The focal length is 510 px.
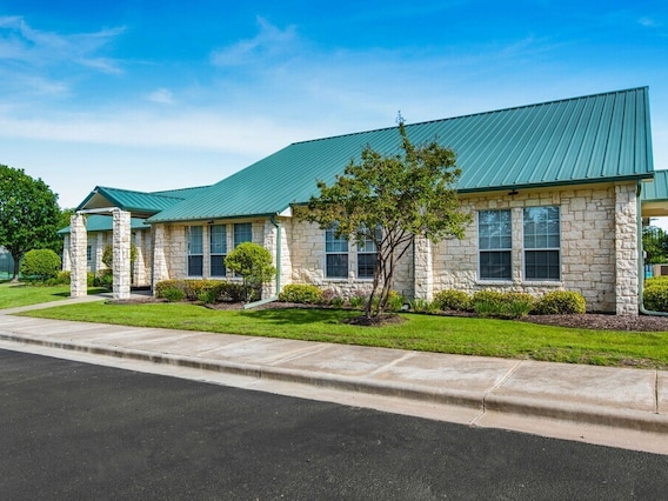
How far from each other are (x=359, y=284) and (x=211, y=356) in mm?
8326

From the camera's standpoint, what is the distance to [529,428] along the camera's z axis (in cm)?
547

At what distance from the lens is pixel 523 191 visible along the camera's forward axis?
13942 millimetres

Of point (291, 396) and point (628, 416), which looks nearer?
point (628, 416)

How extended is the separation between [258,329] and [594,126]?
11.9m

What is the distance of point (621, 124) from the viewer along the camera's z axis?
50.3 feet

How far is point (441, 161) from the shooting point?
11.5 metres

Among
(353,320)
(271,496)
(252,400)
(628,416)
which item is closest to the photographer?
(271,496)

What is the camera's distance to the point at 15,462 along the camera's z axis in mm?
4688

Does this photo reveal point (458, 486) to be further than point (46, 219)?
No

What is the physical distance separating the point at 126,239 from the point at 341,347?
14.3 meters

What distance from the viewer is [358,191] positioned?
11.5 meters

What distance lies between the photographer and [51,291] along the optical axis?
82.9ft

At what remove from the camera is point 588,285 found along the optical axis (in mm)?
13281

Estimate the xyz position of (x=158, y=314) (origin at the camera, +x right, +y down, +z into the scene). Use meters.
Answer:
(-5.17, 1.88, 14.92)

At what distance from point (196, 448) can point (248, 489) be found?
111 centimetres

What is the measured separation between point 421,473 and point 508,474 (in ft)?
2.38

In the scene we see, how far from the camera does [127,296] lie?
20.4 m

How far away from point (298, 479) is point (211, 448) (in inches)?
44.7

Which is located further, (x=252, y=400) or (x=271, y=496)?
(x=252, y=400)

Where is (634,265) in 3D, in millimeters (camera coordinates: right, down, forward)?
(7221, 354, 12426)

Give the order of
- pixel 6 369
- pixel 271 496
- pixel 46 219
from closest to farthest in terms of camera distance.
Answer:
pixel 271 496 < pixel 6 369 < pixel 46 219

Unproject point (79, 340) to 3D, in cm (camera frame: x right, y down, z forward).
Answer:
(-546, 193, 1086)
